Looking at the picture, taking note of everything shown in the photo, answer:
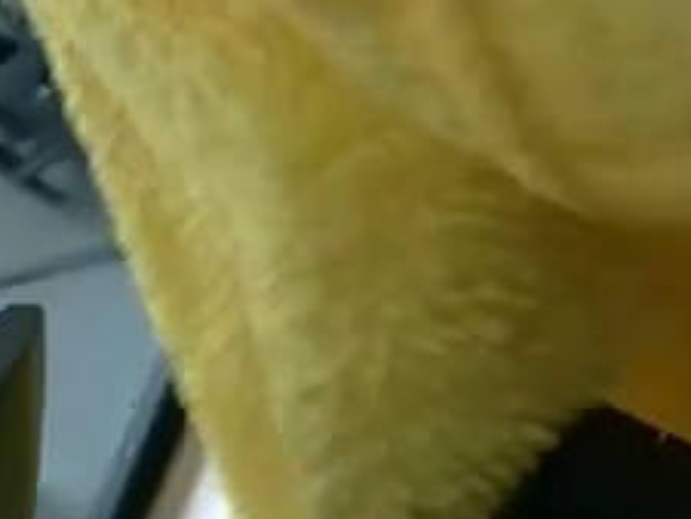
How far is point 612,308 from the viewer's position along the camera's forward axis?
0.09 metres

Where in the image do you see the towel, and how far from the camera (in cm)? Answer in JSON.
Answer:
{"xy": [382, 176], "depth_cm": 8.3}

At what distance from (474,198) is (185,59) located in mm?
27

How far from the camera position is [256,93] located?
8.5 cm

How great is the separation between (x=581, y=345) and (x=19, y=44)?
3.67 metres

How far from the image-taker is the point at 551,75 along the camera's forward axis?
3.21 inches

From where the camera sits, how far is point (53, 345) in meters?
3.14

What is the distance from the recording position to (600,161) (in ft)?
0.27

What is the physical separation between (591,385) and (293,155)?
3.0 centimetres

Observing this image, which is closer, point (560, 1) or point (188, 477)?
point (560, 1)

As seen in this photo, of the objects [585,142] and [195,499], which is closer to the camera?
[585,142]

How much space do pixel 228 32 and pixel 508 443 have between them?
1.59 inches

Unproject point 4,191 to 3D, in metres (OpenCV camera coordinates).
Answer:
(-1.390, -0.271, 3.894)

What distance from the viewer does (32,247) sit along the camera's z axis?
382.6cm

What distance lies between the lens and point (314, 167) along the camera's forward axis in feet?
0.28

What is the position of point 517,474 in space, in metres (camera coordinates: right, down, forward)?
(0.012, 0.016, 0.081)

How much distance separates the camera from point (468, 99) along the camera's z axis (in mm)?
81
